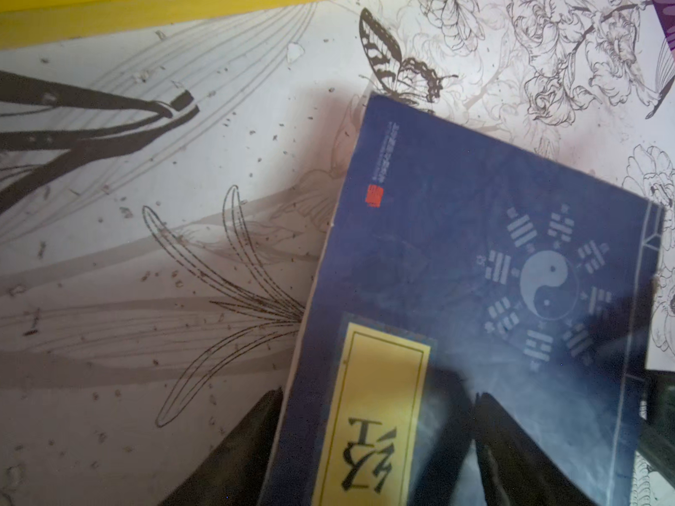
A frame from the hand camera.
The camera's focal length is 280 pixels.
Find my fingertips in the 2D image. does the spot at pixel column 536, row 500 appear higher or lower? Lower
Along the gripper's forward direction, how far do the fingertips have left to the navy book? Approximately 2.2 centimetres
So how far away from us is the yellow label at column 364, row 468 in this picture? Approximately 8.3 centimetres
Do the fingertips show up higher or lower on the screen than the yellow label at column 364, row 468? Higher
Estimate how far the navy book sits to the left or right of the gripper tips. Right by 3.8 centimetres
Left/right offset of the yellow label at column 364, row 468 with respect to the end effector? Left by 0.3 centimetres
